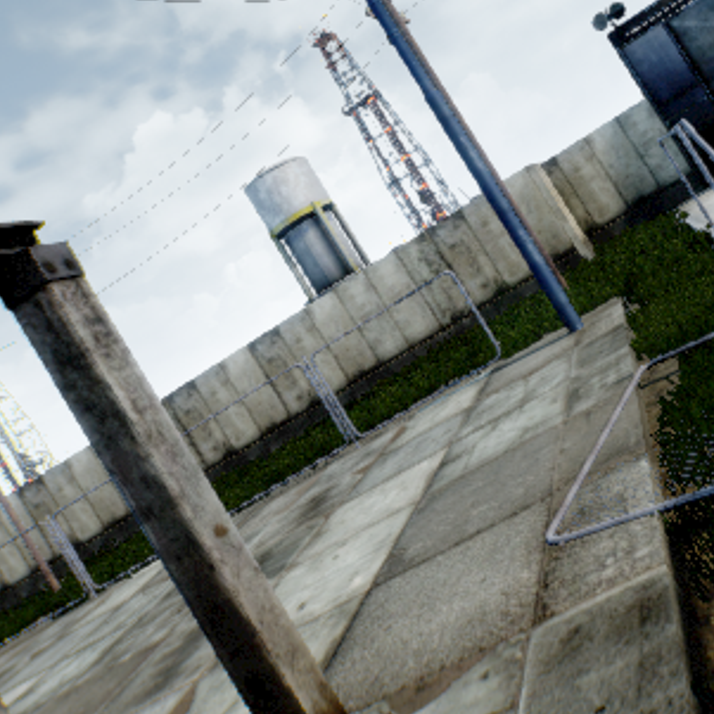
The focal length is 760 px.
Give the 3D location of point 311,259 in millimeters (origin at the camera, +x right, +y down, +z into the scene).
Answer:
(-2430, -5785, 43848)

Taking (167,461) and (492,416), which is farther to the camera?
(492,416)

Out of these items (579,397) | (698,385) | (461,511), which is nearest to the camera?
(698,385)

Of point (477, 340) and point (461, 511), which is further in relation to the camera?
point (477, 340)

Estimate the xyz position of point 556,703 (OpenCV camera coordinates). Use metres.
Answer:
(1.02, 1.70, 3.97)

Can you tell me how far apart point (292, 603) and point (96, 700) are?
122 inches

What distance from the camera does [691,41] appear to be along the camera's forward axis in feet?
74.1

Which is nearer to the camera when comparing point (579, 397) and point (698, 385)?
point (698, 385)

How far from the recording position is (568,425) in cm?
828

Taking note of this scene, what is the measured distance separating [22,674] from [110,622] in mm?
1955

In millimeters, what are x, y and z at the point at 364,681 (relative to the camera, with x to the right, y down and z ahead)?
(90, 2208, 5656)

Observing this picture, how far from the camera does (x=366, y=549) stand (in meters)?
8.75

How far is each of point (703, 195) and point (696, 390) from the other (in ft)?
58.1

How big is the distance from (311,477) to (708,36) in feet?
61.2

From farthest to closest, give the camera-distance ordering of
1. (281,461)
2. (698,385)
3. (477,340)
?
1. (281,461)
2. (477,340)
3. (698,385)

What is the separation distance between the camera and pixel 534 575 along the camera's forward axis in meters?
5.44

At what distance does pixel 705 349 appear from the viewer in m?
7.64

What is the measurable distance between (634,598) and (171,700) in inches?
210

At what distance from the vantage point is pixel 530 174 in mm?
21965

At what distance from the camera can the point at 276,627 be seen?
467 centimetres

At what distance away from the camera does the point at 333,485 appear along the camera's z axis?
13926 millimetres

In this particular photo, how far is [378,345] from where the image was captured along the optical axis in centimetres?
2472

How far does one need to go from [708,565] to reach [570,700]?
3.64 ft
